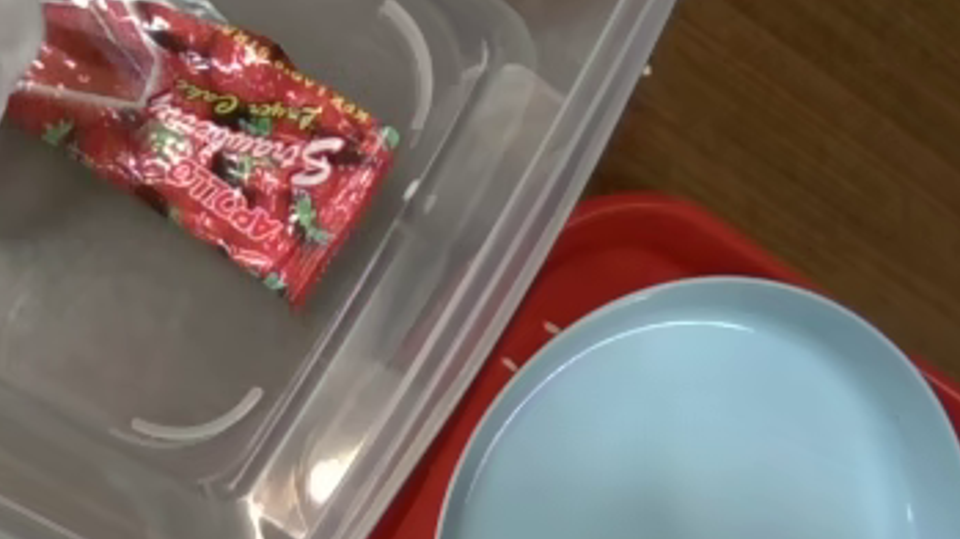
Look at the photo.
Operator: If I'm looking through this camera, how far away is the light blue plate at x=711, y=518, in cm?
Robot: 29.3 cm
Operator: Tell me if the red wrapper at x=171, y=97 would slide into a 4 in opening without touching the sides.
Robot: yep
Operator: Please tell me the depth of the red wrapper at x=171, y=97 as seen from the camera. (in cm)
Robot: 23.3 cm
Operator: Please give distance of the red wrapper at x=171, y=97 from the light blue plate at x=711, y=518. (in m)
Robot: 0.211 m
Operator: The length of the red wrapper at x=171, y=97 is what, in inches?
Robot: 3.7 in
